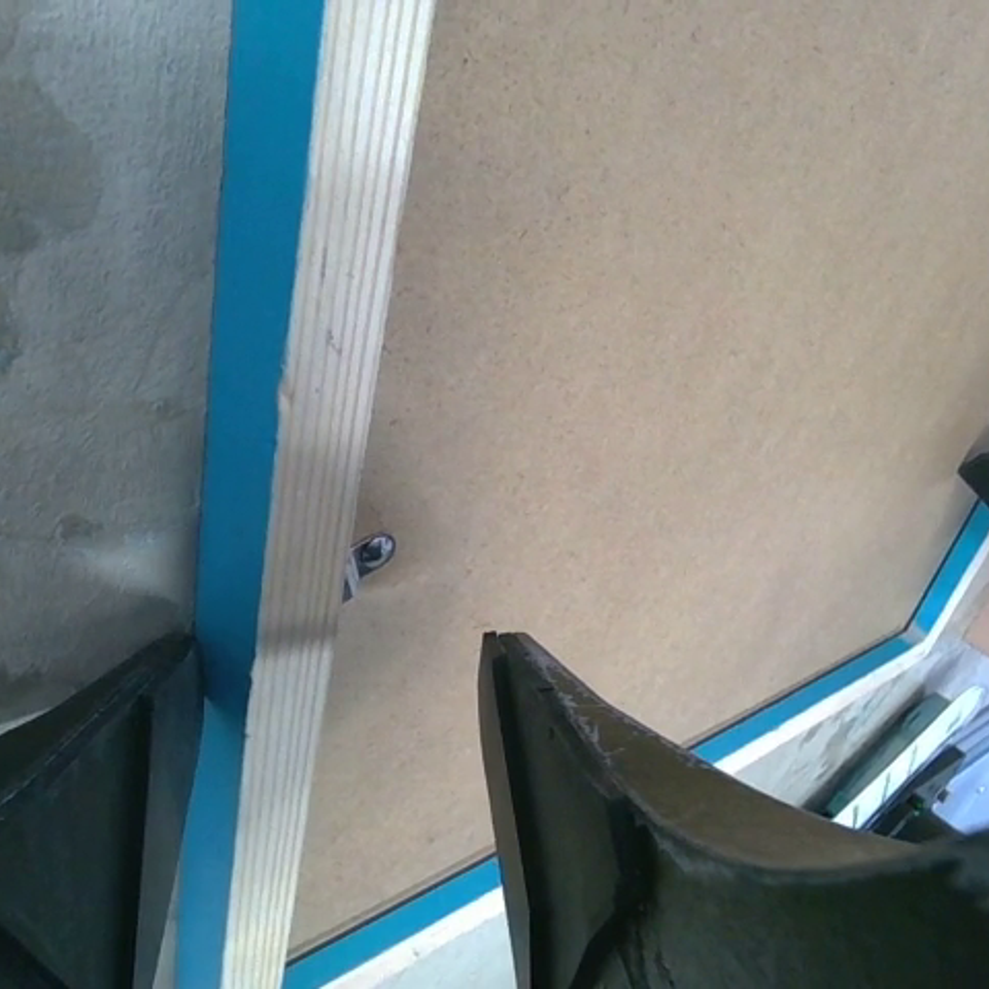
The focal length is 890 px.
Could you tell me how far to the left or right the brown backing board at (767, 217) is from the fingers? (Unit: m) right by 0.084 m
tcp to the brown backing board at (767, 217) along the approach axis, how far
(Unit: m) 0.080 m
